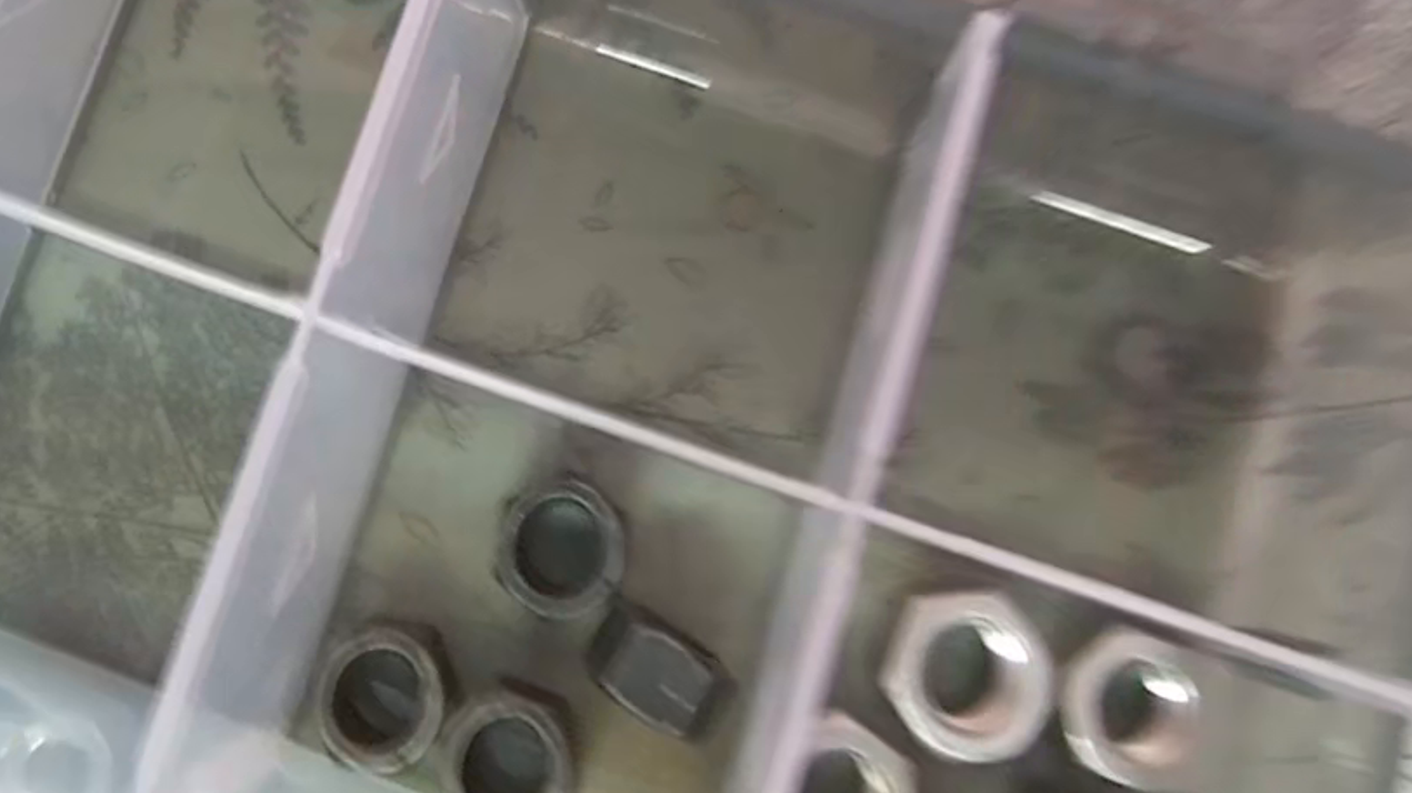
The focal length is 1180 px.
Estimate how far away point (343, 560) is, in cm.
20.0
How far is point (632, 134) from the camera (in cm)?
21.2
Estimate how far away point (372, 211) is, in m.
0.159
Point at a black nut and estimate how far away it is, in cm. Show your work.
Pixel: (656, 668)
Edge pixels: (598, 635), (718, 713)
Apparent span = sqrt((718 - 598)^2 + (713 - 635)^2) = 143 px
Physical span: about 2.2 cm
Distance = focal length * physical span / apparent span = 1180 * 2.2 / 143 = 18.2 cm
